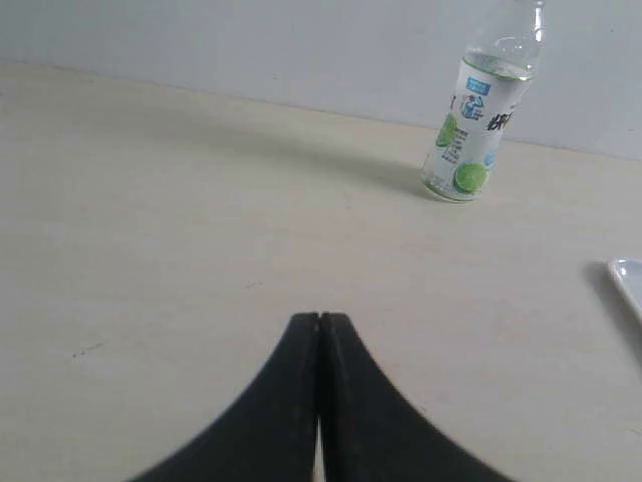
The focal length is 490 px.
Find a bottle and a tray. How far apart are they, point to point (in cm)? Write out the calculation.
Bottle: pixel (476, 125), depth: about 48.5 cm
Tray: pixel (629, 282), depth: about 46.2 cm
Gap across the image: about 20.1 cm
Depth gap = 48.5 - 46.2 = 2.3 cm
Distance = sqrt(gap across the image^2 + depth gap^2) = sqrt(20.1^2 + 2.3^2) = 20.2 cm
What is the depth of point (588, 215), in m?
0.557
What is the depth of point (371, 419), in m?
0.075
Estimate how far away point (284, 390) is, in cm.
8.3
